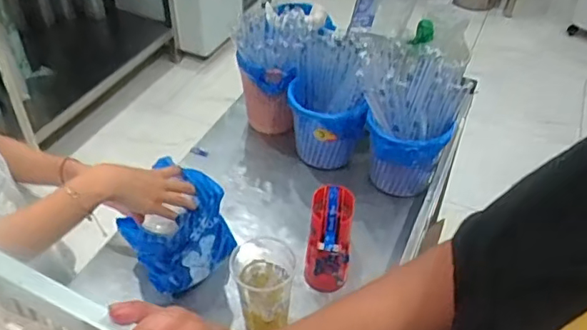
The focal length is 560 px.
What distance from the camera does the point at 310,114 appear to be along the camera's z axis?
100.1cm

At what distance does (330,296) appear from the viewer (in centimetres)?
89.1

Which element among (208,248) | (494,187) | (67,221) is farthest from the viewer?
(494,187)

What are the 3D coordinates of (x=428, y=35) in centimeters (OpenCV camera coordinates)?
(26.6, -25.5, 109.3)

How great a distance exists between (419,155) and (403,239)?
170mm

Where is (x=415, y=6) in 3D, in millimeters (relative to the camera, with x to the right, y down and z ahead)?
(228, -297, 1038)

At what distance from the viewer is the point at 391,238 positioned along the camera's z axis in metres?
1.018

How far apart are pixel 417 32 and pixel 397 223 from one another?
382mm

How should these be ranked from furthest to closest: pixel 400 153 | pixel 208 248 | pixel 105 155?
pixel 105 155, pixel 400 153, pixel 208 248

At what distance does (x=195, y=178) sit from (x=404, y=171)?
0.404 m

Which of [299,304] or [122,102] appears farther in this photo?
[122,102]

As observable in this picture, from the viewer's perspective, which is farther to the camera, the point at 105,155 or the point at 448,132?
the point at 105,155

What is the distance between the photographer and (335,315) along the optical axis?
0.447m

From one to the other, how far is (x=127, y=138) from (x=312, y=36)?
1.361 meters

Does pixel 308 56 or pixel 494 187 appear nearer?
pixel 308 56

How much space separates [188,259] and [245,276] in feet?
0.299

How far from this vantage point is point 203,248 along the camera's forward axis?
33.65 inches

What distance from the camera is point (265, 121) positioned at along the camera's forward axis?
113.4 cm

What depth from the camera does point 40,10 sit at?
2.443 m

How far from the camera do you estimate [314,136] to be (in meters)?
1.036

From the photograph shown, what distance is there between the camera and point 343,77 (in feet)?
3.372

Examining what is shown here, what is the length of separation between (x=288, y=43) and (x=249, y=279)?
1.478 feet

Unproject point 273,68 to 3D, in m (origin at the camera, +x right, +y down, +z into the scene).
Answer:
(-0.038, -0.180, 1.045)
